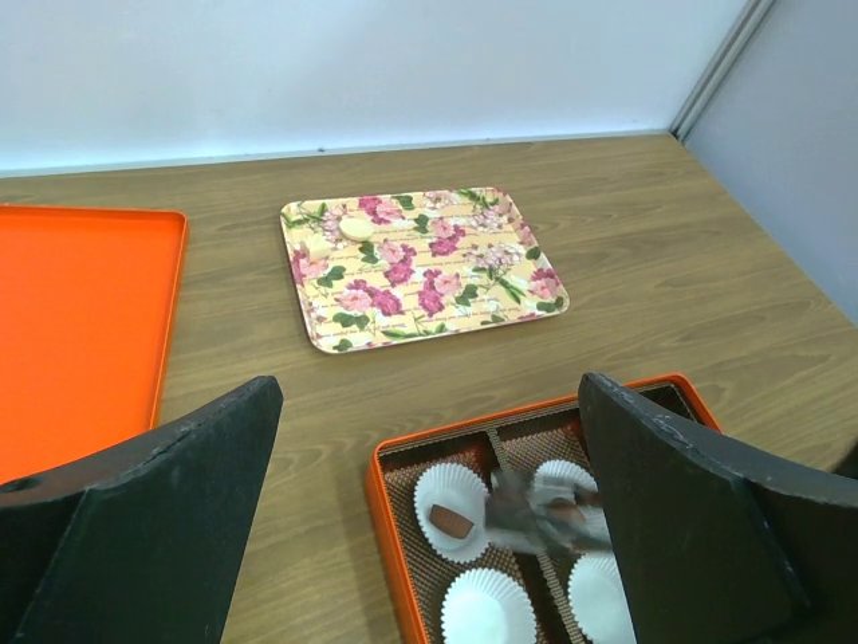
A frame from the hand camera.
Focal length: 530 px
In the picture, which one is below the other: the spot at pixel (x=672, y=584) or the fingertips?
The spot at pixel (x=672, y=584).
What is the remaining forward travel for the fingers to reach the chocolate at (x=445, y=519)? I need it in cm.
Approximately 6.8cm.
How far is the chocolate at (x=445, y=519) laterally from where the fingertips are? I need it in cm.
Right 1.2cm.
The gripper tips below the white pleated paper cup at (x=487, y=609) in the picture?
No.
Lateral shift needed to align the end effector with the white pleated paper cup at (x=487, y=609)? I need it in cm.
Right 4.2cm.
